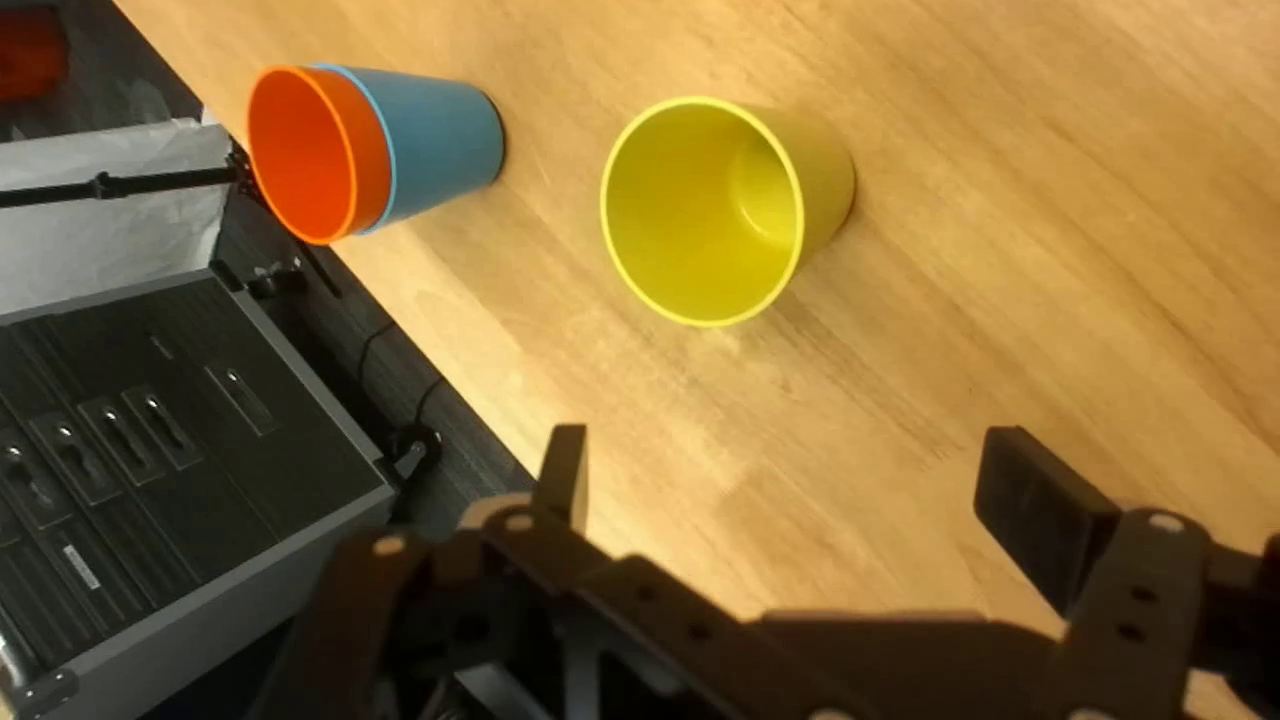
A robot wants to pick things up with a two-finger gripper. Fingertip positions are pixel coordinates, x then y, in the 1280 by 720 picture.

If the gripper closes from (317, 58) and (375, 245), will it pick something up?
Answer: Yes

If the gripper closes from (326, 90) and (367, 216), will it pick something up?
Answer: No

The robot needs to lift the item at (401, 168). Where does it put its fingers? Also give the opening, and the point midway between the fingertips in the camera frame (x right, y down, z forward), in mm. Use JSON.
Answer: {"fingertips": [[325, 48], [373, 249]], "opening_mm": 90, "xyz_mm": [-135, -98, 340]}

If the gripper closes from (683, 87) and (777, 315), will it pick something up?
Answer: Yes

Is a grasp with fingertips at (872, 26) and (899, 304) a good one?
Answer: No

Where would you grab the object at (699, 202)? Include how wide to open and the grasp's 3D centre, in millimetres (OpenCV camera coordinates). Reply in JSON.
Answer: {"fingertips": [[691, 80], [768, 320]], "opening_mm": 90, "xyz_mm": [32, -58, 266]}

